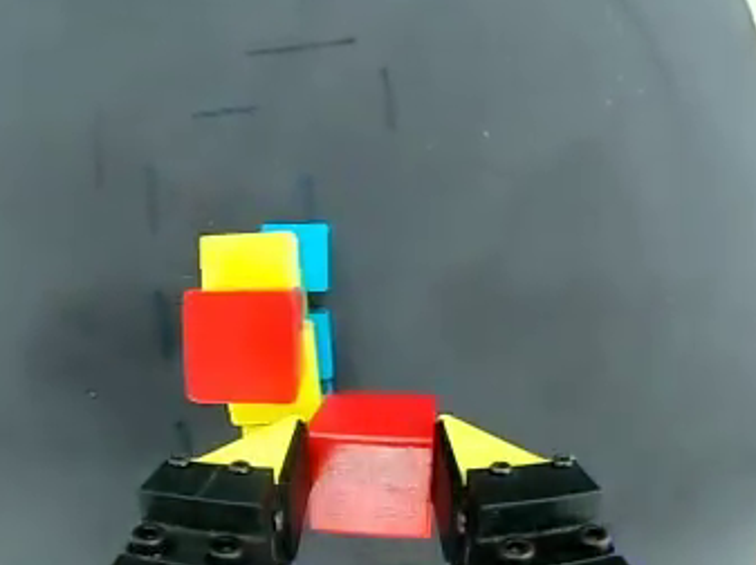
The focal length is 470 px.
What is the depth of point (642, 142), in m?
0.26
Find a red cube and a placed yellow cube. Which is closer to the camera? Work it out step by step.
Red cube: at (238, 335), depth ~ 11.6 cm
Placed yellow cube: at (238, 261), depth ~ 14.7 cm
Comparison: 11.6 < 14.7
Answer: red cube
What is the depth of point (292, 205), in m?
0.24
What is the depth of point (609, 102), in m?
0.26
